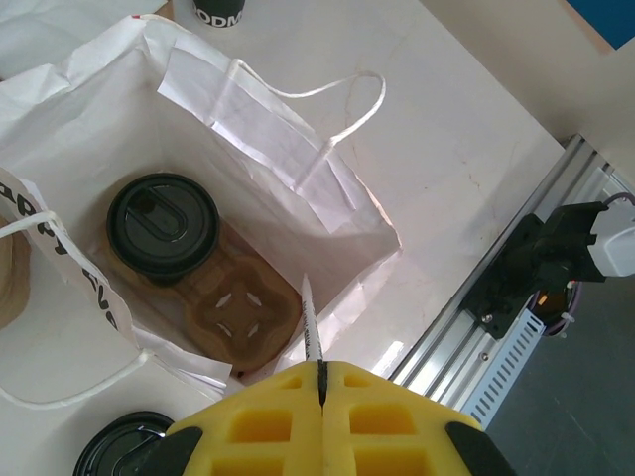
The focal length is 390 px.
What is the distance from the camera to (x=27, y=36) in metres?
0.416

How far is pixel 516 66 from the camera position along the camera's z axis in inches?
26.56

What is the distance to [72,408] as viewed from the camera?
370 millimetres

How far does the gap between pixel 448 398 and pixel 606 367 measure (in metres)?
0.270

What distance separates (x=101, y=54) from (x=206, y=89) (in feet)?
0.192

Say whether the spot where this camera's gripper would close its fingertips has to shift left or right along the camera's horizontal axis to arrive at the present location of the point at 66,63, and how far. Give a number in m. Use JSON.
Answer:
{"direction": "left", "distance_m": 0.132}

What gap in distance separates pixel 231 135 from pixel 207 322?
0.725ft

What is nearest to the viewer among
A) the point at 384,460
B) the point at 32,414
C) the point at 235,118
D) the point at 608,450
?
the point at 384,460

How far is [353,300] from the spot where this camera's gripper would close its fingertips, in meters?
0.128

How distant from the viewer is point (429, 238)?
534mm

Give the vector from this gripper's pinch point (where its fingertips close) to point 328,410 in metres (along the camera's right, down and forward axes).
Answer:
(0.000, -0.005, -0.025)

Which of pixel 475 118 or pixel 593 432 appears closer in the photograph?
pixel 593 432

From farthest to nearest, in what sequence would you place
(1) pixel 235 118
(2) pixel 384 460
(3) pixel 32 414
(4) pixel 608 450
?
(4) pixel 608 450, (3) pixel 32 414, (1) pixel 235 118, (2) pixel 384 460

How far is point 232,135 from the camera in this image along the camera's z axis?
0.837ft

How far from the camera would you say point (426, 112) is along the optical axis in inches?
23.46

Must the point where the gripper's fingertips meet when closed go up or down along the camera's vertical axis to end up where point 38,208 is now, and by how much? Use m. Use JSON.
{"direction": "up", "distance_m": 0.048}

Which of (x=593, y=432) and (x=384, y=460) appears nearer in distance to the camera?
(x=384, y=460)

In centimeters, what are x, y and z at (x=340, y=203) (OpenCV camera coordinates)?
(1.4, -2.1, 24.7)

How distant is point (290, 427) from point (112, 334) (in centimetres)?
39.4

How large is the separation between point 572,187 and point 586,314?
205mm

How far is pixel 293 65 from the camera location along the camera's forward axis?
21.80 inches

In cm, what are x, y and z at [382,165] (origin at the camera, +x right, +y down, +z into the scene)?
(9.0, -10.1, 54.7)

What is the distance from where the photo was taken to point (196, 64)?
23.4cm

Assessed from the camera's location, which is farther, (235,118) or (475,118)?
(475,118)

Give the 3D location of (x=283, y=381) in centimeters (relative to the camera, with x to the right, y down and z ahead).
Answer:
(-0.7, 3.0, 8.0)

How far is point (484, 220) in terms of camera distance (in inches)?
22.36

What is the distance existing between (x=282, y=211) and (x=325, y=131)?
0.916 ft
